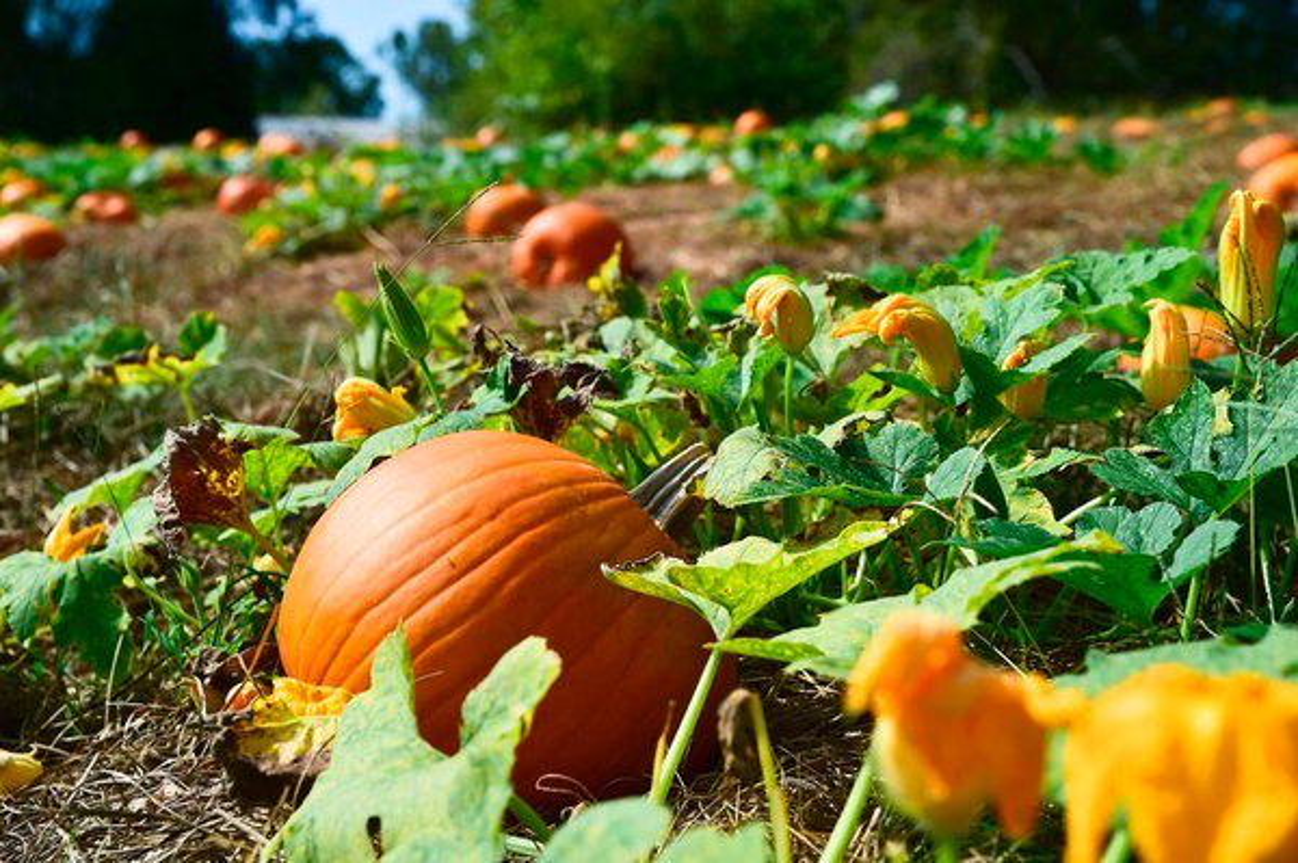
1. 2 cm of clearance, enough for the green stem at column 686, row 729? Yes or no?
yes
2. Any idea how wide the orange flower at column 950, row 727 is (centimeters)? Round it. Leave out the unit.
7
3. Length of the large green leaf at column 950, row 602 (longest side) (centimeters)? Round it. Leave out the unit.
23
